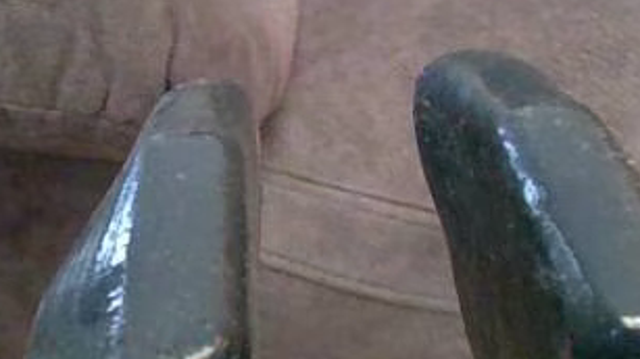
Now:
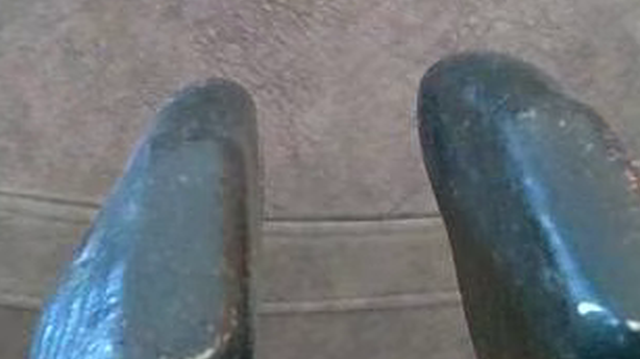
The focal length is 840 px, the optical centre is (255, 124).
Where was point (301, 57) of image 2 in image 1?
[615, 101]
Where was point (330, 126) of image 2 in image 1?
out of view
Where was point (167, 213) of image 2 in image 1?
on the gripper
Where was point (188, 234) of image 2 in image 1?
on the gripper
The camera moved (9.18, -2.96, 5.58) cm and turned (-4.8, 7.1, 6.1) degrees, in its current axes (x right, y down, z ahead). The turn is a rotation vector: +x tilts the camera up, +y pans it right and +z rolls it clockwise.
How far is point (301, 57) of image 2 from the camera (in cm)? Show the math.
In image 1: (615, 101)
Lens distortion: small
With the camera's turn undone = (615, 101) rotated by (4.8, -7.1, -6.1) degrees = (492, 1)
Shift in x = 492 - 301 = 191 px
Pixels from centre = 492 - 255 = 237 px
Depth = (focal length * move right - pixels from centre * move ahead) / shift = (840 * 9.18 - 237 * 5.58) / 191 = (7711.2 - 1322.46) / 191 = 6388.74 / 191 = 33.4 cm
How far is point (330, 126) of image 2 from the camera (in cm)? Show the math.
In image 1: out of view, so can't triangulate
Estimated depth: about 32.1 cm
